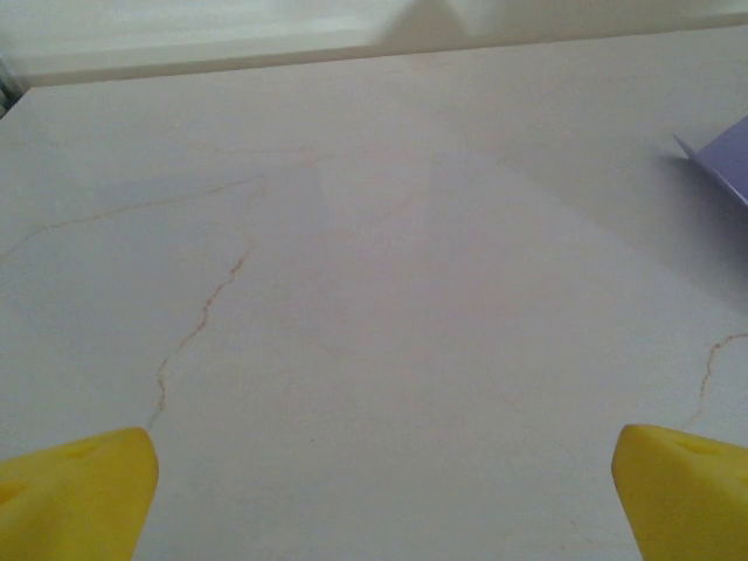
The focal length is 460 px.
pre-approach fingertip alignment for the paper plane at pixel (x=722, y=156) (inches):
right: 7.5, up: 1.0
the paper plane at pixel (x=722, y=156) camera distance (inches):
9.9
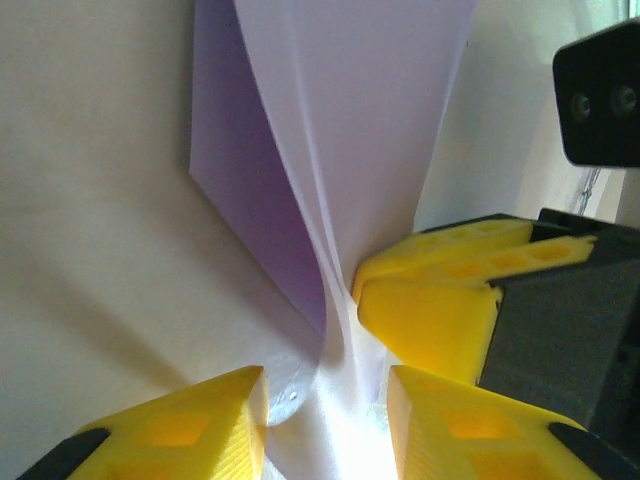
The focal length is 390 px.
pre-approach fingertip alignment for the raised paper at pixel (x=350, y=120) (inches):
right: 0.2, up: 2.2
the raised paper at pixel (x=350, y=120) camera distance (inches):
4.2
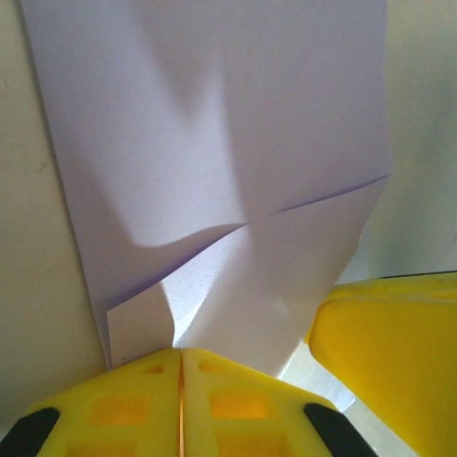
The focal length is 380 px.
pre-approach fingertip alignment for the sheet at pixel (x=231, y=143) (inches):
right: 0.4, up: 2.1
the sheet at pixel (x=231, y=143) camera distance (inches):
3.4
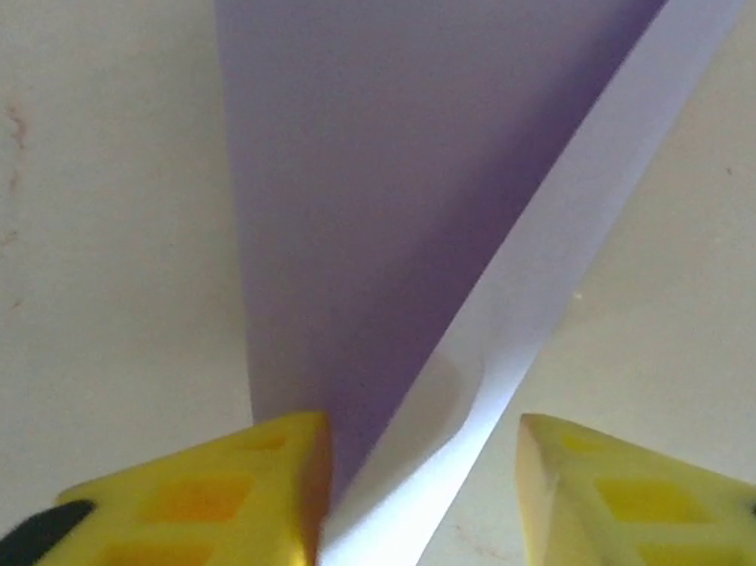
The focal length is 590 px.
pre-approach fingertip alignment for the folded paper at pixel (x=392, y=172) (inches):
left: 0.2, up: 1.5
the folded paper at pixel (x=392, y=172) camera distance (inches):
3.7
